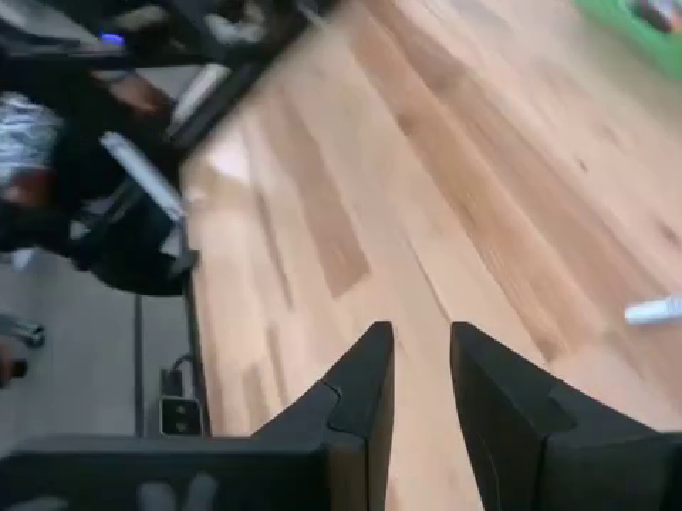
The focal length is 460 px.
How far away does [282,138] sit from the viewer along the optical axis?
569 mm

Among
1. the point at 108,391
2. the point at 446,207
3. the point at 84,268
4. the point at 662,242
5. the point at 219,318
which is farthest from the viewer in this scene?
the point at 108,391

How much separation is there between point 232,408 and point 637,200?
389 millimetres

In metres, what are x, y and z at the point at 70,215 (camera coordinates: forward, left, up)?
(0.796, 0.447, 0.067)

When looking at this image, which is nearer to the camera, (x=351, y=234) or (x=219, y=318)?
(x=351, y=234)

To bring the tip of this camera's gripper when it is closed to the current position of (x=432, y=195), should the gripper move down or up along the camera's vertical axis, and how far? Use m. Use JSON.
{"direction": "up", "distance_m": 0.070}

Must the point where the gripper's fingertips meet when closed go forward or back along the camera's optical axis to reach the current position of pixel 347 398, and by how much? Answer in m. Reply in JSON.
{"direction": "back", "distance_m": 0.039}

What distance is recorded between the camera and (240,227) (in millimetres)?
559

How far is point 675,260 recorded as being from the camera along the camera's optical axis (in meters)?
0.25

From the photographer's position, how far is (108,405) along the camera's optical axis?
2.32m

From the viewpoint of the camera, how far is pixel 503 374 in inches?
2.93

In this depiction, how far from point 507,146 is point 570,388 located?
316 mm

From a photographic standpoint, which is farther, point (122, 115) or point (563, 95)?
point (122, 115)

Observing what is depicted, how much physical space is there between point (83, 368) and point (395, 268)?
2710 mm

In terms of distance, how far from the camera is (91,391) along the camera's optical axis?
2466 mm

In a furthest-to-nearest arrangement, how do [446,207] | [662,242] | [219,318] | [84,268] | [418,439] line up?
[84,268] → [219,318] → [446,207] → [418,439] → [662,242]

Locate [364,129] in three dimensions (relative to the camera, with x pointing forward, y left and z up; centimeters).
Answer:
(47.3, -2.5, 12.9)

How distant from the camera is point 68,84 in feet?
1.99

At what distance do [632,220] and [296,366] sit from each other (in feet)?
0.96

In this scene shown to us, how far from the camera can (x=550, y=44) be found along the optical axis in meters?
0.36

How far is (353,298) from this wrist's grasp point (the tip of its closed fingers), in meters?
0.29

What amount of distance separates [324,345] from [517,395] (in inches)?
13.61

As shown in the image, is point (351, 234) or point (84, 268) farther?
point (84, 268)

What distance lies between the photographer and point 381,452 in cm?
7.7

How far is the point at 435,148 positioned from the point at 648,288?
20.8cm

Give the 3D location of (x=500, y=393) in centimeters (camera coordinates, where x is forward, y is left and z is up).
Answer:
(6.9, -2.5, -2.1)

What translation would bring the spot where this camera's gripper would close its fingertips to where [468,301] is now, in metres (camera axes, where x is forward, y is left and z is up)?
(0.220, -0.074, -0.015)
